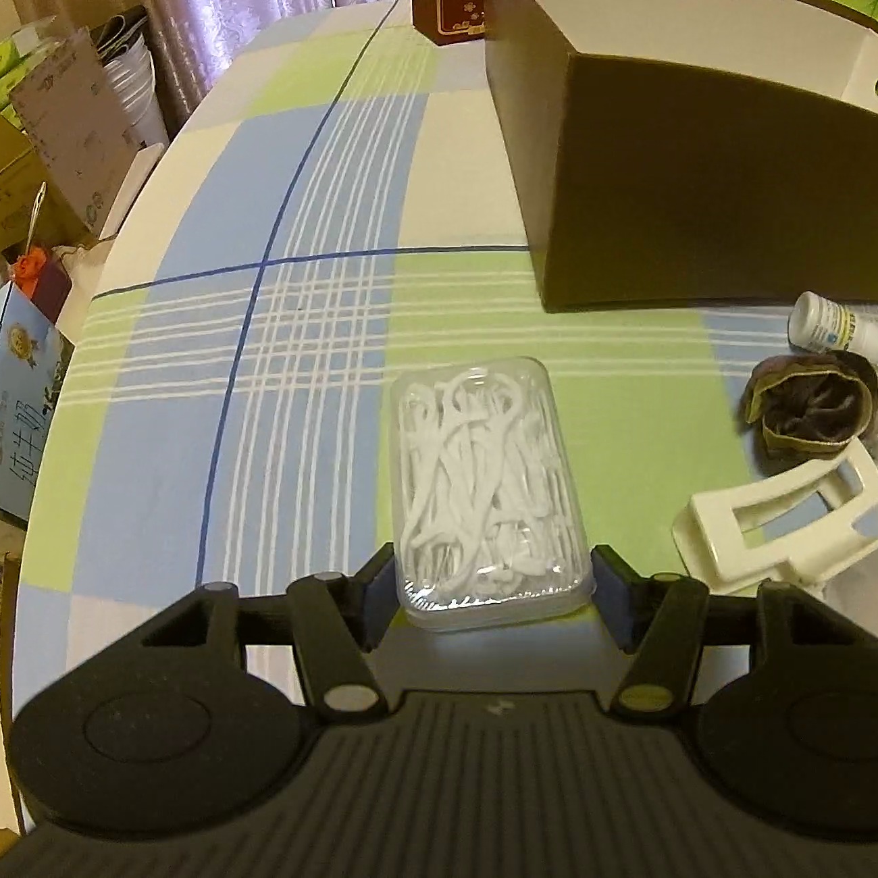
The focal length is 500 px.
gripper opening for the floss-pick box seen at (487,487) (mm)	53
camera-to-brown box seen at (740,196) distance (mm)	160
